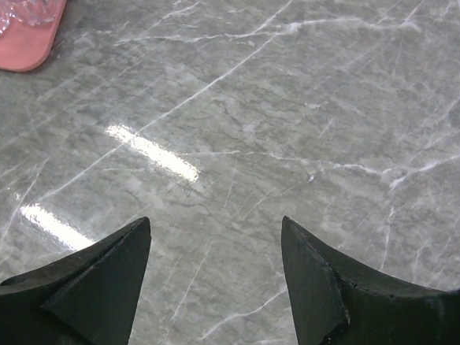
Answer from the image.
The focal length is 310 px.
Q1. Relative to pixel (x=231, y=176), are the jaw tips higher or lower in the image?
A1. The jaw tips are lower in the image.

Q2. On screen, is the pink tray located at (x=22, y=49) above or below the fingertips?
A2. The pink tray located at (x=22, y=49) appears above the fingertips in the 2D image.

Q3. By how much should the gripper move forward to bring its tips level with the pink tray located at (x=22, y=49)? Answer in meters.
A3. That'd be 0.277 m.

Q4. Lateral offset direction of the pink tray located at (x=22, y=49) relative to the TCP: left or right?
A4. Should be left.

